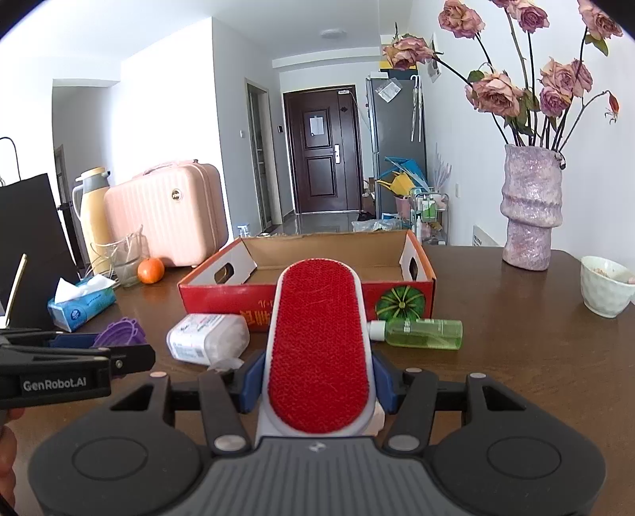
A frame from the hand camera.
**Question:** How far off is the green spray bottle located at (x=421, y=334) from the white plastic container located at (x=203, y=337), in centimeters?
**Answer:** 23.5

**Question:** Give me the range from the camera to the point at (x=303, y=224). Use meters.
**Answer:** 4.240

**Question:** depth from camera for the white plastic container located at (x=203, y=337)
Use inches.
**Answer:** 11.7

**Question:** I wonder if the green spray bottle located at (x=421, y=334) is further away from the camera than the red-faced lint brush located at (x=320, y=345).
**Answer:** yes

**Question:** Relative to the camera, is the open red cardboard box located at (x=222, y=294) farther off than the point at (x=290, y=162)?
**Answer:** no

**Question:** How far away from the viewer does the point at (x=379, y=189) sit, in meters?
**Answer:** 2.933

